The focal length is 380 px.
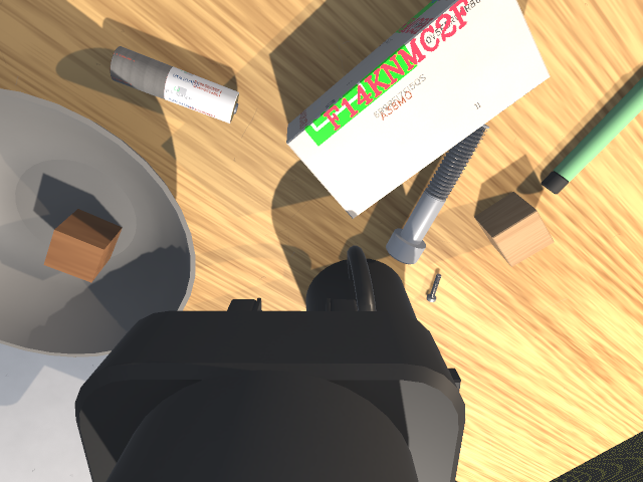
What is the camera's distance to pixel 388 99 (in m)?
0.193

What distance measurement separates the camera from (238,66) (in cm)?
21.8

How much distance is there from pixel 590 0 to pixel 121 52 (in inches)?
10.10

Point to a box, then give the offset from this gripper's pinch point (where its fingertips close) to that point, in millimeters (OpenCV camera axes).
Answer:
(417, 97), offset (60, -99, 40)

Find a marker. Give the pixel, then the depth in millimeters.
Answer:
(596, 140), 241 millimeters

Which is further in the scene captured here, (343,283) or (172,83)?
(343,283)

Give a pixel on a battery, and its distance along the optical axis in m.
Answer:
[173, 84], 0.205 m

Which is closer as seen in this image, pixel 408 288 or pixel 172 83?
pixel 172 83

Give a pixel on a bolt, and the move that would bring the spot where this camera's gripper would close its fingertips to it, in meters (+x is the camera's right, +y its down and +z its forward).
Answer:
(432, 201), offset (0.083, -0.053, 0.094)

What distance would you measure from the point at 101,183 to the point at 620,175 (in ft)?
1.154

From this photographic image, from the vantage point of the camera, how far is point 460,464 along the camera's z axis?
0.446 meters

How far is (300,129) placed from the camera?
0.202 meters

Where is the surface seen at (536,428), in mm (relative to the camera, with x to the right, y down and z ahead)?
(235, 206, 418)

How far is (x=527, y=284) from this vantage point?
0.313 m

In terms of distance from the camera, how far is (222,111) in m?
0.213

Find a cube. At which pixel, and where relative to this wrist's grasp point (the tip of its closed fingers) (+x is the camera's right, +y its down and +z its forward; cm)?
(514, 228), offset (13.7, -3.5, 9.4)

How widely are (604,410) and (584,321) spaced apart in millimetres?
147

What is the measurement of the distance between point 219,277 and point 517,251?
0.215 meters

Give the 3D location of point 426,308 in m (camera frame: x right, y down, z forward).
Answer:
(0.088, 0.057, 0.320)

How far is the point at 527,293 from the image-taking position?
31.8 cm

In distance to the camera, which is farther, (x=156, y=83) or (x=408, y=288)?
(x=408, y=288)

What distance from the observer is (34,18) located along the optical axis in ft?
0.659

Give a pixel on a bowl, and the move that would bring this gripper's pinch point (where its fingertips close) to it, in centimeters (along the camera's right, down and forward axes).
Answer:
(98, 185), offset (-13.2, -6.3, 9.2)
